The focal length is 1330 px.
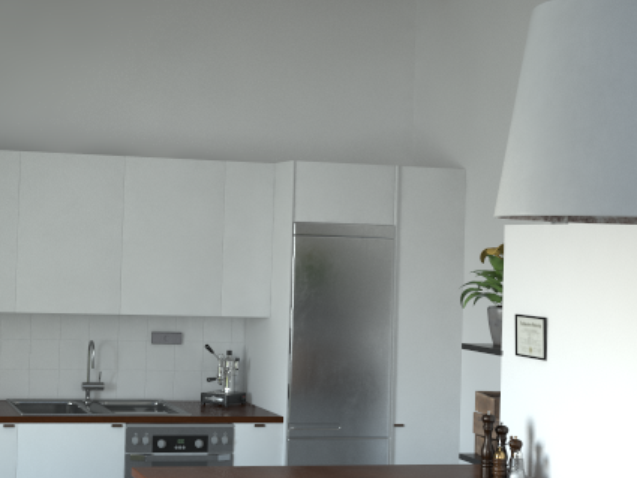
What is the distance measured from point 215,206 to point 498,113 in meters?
1.68

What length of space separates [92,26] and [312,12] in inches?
55.8

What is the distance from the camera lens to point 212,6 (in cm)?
817

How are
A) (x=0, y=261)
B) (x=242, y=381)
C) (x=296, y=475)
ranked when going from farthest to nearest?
(x=242, y=381)
(x=0, y=261)
(x=296, y=475)

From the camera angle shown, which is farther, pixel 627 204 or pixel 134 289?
pixel 134 289

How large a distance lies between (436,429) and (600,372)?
258 cm

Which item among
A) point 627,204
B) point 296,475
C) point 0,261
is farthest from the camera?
point 0,261

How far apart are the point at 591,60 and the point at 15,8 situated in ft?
17.6

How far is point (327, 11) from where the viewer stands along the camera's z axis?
843cm

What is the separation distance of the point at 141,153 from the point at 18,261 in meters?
1.14

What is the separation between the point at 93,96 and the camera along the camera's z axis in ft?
25.9

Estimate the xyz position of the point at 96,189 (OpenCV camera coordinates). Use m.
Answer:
(-1.26, -0.28, 7.45)

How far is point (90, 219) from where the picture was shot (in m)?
7.44

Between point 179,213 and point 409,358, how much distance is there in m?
1.58

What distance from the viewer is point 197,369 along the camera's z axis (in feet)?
26.7

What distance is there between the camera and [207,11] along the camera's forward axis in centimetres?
816

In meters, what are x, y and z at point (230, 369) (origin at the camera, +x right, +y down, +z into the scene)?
(-0.53, 0.78, 8.02)

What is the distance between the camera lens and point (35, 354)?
778 cm

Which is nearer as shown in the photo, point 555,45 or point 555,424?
point 555,45

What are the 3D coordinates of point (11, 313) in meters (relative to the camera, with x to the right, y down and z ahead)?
(-1.81, 0.45, 7.73)

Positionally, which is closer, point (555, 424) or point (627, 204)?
point (627, 204)

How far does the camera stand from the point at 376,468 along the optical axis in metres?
5.89

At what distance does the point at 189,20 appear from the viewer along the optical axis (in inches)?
320
